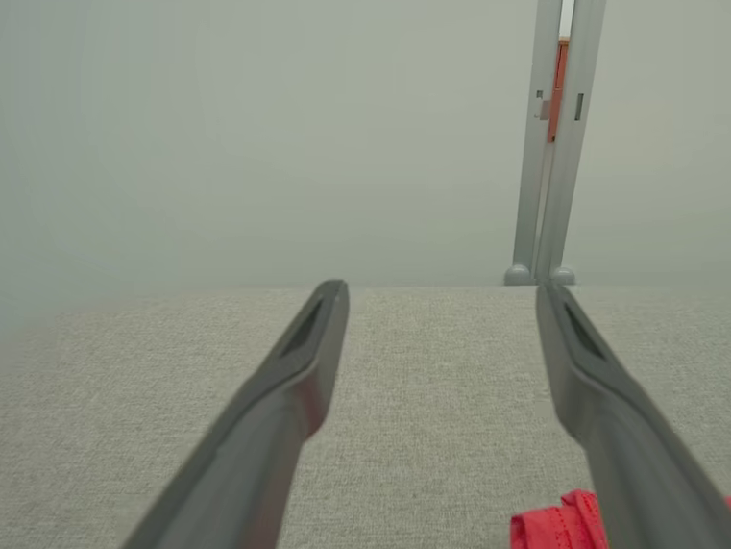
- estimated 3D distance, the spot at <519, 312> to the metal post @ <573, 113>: 37 cm
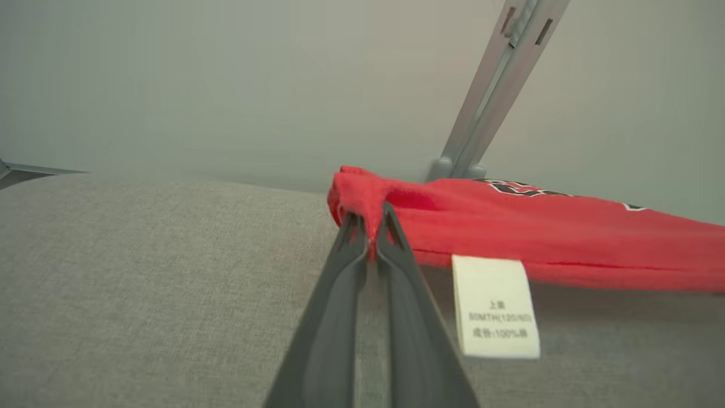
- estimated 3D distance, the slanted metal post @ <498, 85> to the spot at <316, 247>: 40 cm
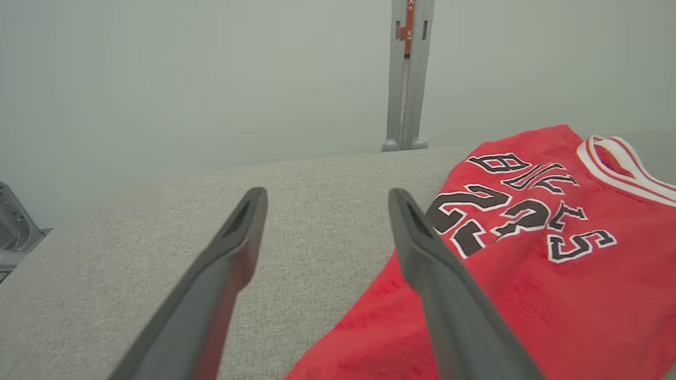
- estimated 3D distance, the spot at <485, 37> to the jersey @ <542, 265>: 57 cm
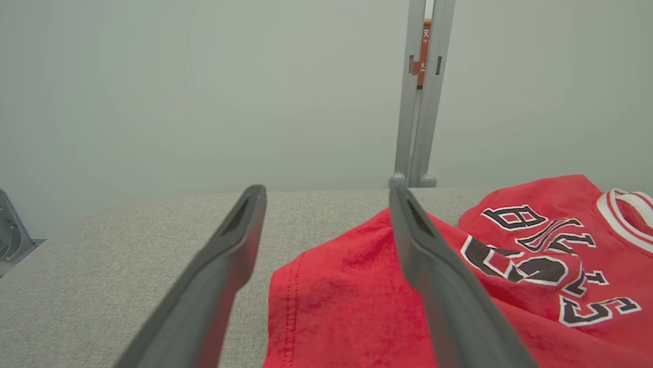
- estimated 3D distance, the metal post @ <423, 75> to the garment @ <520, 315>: 54 cm
